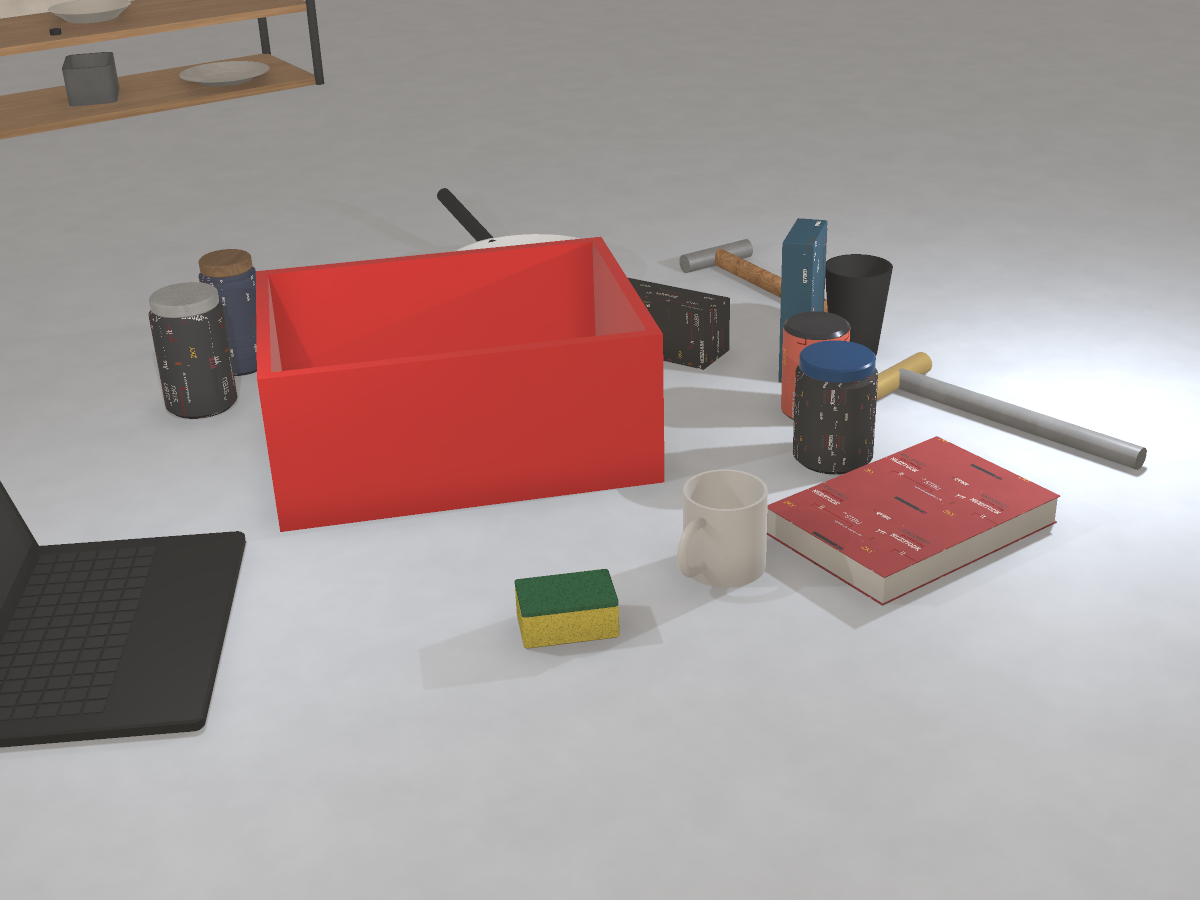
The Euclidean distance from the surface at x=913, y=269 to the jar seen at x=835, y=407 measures 2.1 feet.
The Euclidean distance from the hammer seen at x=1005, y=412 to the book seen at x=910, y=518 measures 0.9 feet.
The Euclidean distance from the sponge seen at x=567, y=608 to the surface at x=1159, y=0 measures 9.9 feet.
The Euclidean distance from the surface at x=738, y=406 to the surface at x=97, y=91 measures 6.1 feet.
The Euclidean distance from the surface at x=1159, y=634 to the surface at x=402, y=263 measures 3.0 feet.
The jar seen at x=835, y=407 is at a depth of 5.0 feet.
